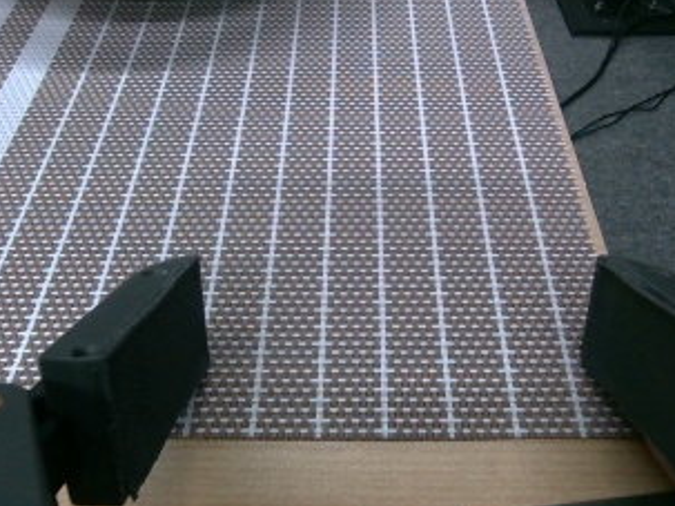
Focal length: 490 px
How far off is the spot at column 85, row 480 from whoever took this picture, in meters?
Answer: About 0.063 meters from the camera.
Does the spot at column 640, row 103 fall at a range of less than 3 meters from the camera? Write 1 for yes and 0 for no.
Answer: 1
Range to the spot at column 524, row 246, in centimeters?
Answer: Its depth is about 11.4 centimeters.
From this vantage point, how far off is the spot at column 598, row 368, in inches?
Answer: It's 3.6 inches away.
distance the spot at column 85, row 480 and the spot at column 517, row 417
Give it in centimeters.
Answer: It comes to 7.5 centimeters.
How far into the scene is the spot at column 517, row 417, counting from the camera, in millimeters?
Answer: Maybe 94 millimeters.
